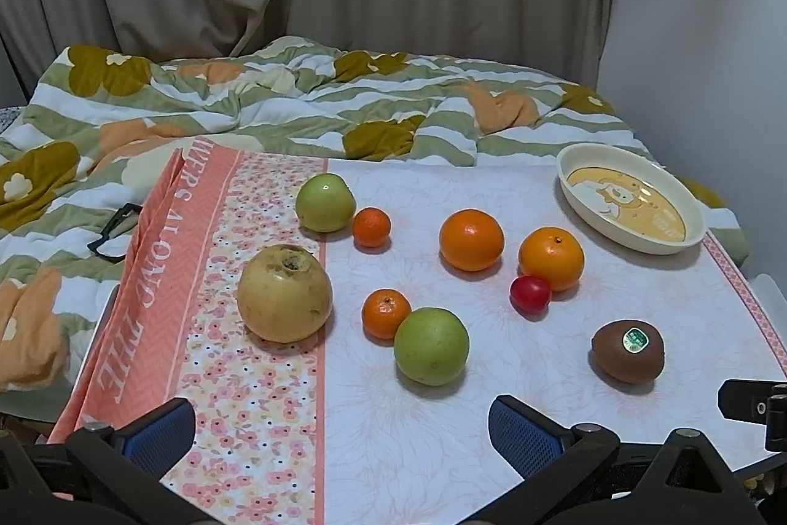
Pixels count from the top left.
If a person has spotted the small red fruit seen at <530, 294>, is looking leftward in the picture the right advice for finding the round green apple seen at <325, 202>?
yes
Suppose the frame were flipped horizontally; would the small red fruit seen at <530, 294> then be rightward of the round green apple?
no
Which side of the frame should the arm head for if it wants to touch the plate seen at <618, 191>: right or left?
right
